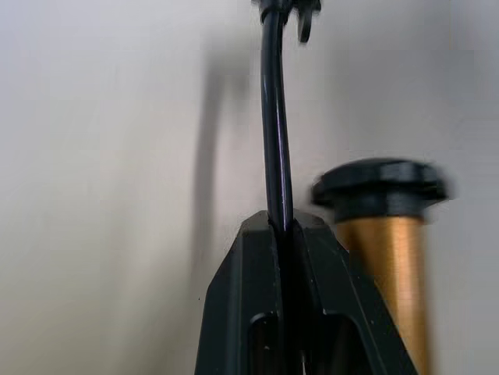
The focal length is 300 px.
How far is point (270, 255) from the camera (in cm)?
6.8
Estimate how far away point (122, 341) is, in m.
0.11
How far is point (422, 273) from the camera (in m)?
0.10
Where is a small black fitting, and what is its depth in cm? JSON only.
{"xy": [368, 187], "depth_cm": 10.1}
